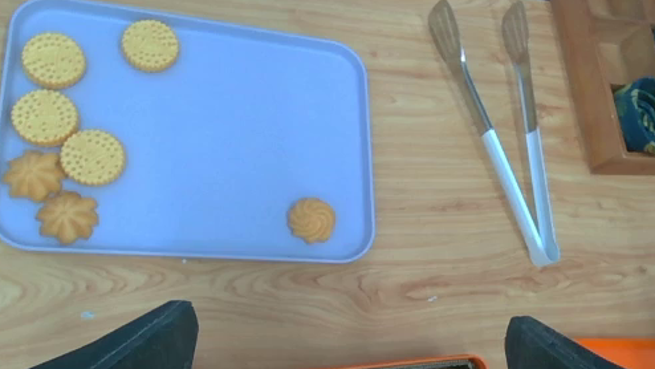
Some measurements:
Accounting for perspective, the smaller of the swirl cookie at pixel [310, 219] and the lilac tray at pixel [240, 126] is the swirl cookie.
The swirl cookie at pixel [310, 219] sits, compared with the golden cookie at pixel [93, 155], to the right in the photo.
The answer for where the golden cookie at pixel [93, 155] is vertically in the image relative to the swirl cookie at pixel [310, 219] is up.
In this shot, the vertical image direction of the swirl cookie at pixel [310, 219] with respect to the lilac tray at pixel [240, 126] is down.
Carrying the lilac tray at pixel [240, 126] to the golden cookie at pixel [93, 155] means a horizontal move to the left in the frame.
